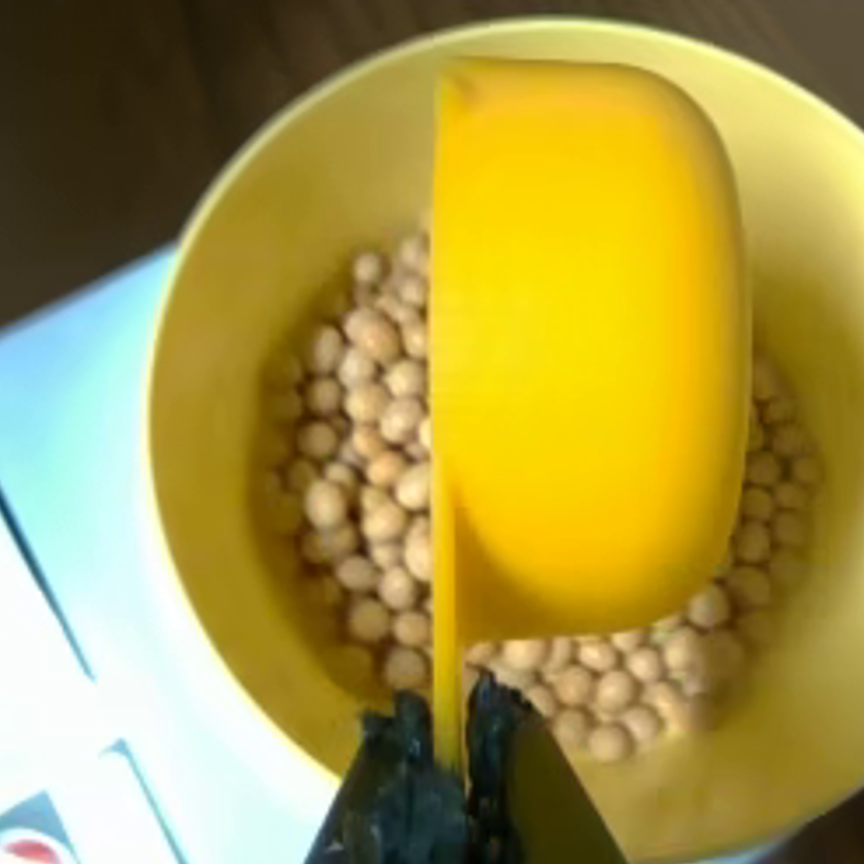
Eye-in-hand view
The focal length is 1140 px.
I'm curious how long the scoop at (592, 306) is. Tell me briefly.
Around 0.058 m long.
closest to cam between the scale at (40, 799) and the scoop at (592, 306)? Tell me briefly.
That's the scoop.
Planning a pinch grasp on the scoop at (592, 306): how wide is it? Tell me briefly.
0.030 m wide.
